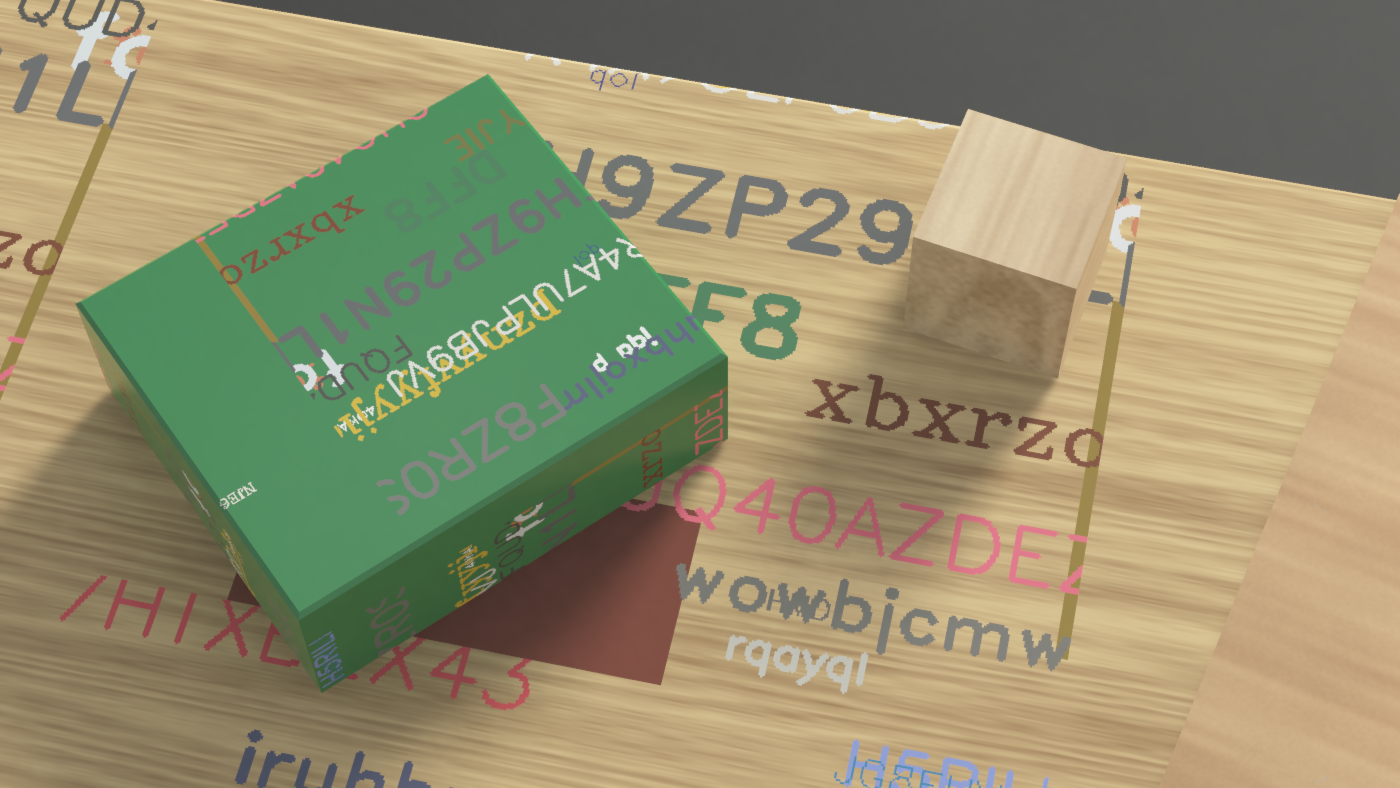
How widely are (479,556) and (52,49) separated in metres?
0.145

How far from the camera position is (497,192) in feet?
1.443

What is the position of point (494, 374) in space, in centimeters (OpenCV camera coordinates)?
(-3.3, -0.3, 42.1)

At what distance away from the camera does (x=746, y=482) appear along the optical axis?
0.443 m

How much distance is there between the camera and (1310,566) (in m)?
0.434

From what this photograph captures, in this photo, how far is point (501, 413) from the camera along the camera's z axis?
41.8 centimetres

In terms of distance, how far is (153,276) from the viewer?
0.432 metres

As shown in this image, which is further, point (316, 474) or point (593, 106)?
point (593, 106)

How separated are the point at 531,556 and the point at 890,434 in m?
0.066

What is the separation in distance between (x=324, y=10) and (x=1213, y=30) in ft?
1.792

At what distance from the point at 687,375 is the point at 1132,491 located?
0.081 meters

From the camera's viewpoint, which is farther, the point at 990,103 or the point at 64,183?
the point at 990,103

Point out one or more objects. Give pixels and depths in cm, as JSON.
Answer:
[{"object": "box", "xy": [408, 376], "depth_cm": 42.1}]

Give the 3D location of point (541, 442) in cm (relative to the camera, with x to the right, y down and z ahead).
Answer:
(-2.5, 0.8, 41.5)

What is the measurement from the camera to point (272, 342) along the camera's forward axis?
1.394ft

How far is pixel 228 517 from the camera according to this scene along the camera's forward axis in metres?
0.409

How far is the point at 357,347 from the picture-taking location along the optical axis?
0.424 m
